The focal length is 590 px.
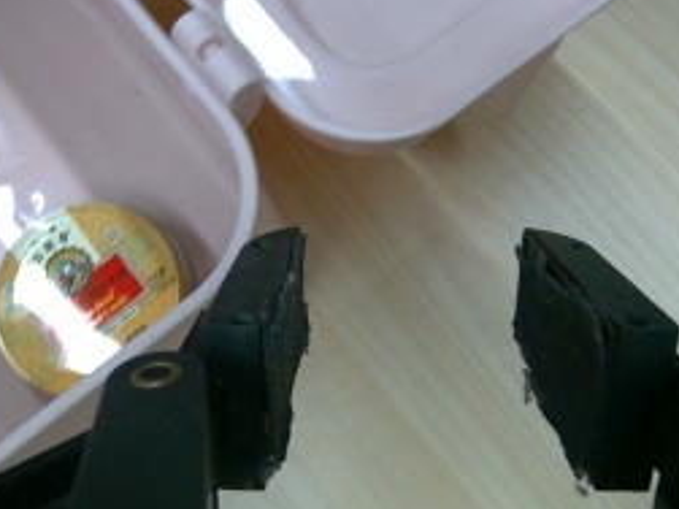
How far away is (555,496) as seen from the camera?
21.9cm

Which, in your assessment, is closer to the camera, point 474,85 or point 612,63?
point 474,85

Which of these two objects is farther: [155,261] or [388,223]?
[388,223]

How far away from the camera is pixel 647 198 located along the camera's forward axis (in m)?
0.233

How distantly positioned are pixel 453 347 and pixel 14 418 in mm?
171

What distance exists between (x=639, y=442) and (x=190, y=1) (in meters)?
0.124

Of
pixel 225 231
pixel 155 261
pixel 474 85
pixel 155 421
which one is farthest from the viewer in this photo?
pixel 225 231

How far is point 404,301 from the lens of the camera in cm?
23.3

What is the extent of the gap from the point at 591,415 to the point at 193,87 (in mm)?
90

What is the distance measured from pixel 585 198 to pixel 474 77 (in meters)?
0.123

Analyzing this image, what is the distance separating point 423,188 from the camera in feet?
0.786

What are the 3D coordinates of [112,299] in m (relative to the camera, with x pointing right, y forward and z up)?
(-0.081, 0.213, -0.016)

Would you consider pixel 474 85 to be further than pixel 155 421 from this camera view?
Yes

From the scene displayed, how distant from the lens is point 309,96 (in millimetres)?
128

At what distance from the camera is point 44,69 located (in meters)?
0.253

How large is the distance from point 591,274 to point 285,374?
45 mm

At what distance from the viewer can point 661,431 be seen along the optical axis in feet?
0.234

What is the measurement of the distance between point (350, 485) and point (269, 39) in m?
0.165

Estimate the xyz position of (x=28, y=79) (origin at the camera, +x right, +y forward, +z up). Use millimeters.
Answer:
(-132, 253, 75)

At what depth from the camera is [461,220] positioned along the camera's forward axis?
0.777 ft

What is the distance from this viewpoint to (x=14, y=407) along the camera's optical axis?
0.232m

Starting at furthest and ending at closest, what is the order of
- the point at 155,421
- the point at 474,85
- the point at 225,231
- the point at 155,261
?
the point at 225,231
the point at 155,261
the point at 474,85
the point at 155,421

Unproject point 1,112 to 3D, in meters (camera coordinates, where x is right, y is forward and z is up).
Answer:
(-0.143, 0.252, 0.060)
